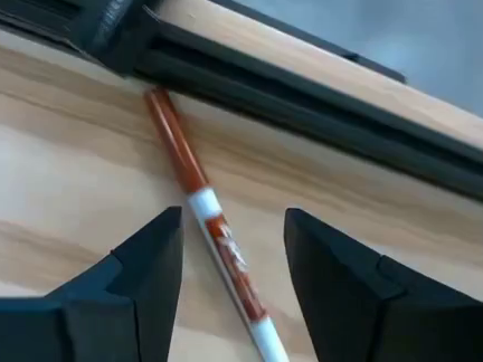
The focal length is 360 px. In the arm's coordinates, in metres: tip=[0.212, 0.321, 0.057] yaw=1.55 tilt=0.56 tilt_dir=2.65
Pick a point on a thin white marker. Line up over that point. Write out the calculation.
Thin white marker: at (207, 222)
Going straight down, the gripper lands at: (209, 225)
Gap right in the picture ≈ -0.001 m
Gap up in the picture ≈ 0.001 m
Picture right, in the arm's axes = (cos(yaw), sin(yaw)) = (cos(1.55), sin(1.55)) = (0.021, 1.000)
Picture up, in the arm's axes = (-sin(yaw), cos(yaw)) = (-1.000, 0.021)
Move = gap right × picture right + gap up × picture up = -0.001 × (0.021, 1.000) + 0.001 × (-1.000, 0.021) = (-0.001, -0.001) m
Target = tip + move = (0.212, 0.321) + (-0.001, -0.001) = (0.211, 0.320) m
Distance to move = √((-0.001)² + (-0.001)²) = 0.001 m
Already lined up (within 0.02 m)? 0.001 < 0.02, so yes
